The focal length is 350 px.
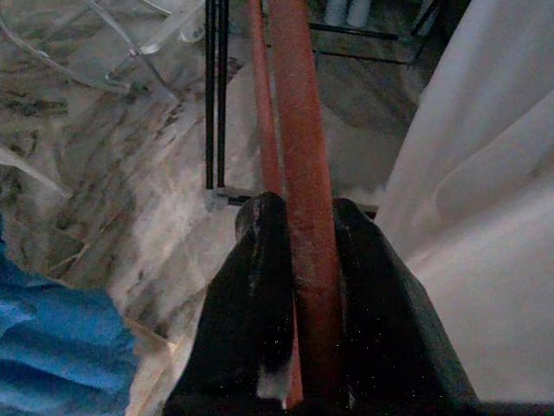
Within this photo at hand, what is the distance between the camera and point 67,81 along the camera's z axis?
103.4cm

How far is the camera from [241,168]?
91.8 cm

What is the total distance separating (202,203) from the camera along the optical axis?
864 mm

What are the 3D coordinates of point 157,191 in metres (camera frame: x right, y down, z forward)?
(-0.299, -0.028, 0.874)

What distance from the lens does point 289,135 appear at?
7.9 centimetres

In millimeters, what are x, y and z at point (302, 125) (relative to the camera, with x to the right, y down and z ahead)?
(6, -17, 78)

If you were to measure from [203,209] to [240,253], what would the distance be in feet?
2.631

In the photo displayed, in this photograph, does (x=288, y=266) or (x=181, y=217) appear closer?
(x=288, y=266)

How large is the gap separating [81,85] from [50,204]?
0.399 m

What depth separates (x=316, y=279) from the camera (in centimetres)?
6.9

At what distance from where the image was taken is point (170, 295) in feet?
2.461

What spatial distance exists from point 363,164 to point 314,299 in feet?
2.986

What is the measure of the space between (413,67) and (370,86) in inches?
7.71

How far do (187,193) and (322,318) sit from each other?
84.2cm

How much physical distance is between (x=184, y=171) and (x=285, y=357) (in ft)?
2.913

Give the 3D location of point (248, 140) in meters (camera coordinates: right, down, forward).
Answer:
(-0.079, -0.169, 0.966)

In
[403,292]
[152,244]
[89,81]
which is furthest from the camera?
[89,81]

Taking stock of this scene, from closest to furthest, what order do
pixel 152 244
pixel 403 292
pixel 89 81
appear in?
1. pixel 403 292
2. pixel 152 244
3. pixel 89 81

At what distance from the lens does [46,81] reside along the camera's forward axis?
3.362 feet

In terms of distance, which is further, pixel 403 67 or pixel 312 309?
pixel 403 67

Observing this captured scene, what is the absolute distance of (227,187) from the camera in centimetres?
87.4

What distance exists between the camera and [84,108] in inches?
38.83

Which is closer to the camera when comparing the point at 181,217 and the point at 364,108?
the point at 181,217
